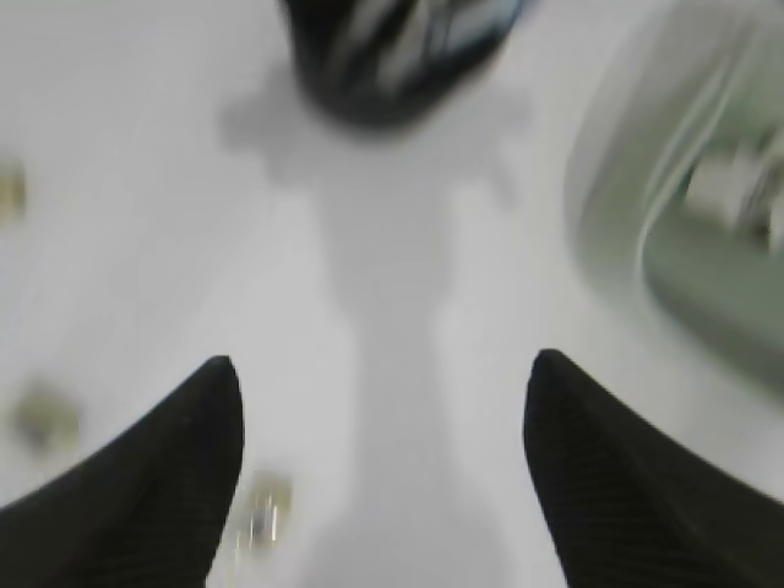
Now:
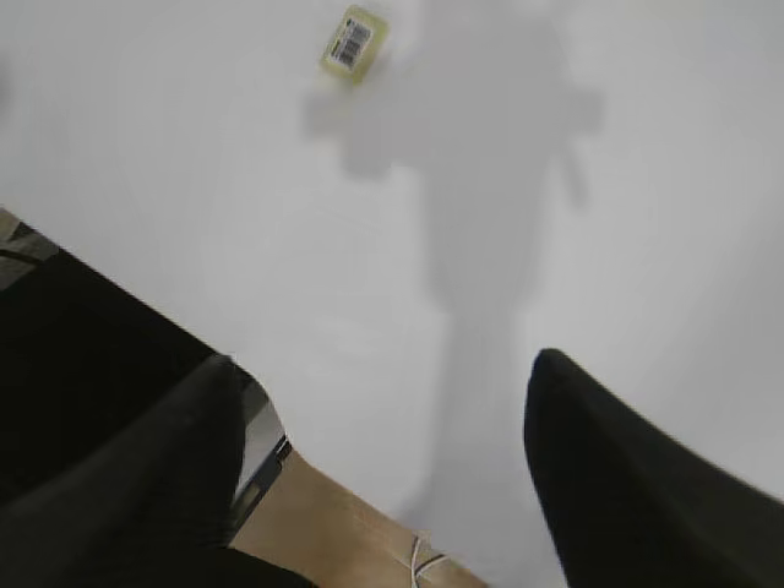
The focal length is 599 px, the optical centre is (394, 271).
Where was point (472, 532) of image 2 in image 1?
out of view
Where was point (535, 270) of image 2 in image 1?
out of view
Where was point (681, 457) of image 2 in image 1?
on the gripper
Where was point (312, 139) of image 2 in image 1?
out of view
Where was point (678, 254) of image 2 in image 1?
out of view
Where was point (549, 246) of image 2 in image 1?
out of view
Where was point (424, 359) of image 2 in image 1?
out of view
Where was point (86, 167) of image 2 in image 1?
out of view
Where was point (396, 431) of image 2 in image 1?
out of view
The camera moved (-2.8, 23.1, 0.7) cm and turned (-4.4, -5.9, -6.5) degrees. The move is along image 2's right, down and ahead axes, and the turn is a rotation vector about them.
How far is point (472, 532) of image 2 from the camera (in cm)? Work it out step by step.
Same point in image 1: out of view, so can't triangulate
Depth ≈ 34.0 cm
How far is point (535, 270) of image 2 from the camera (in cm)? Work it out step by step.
Same point in image 1: out of view, so can't triangulate
Depth ≈ 32.1 cm
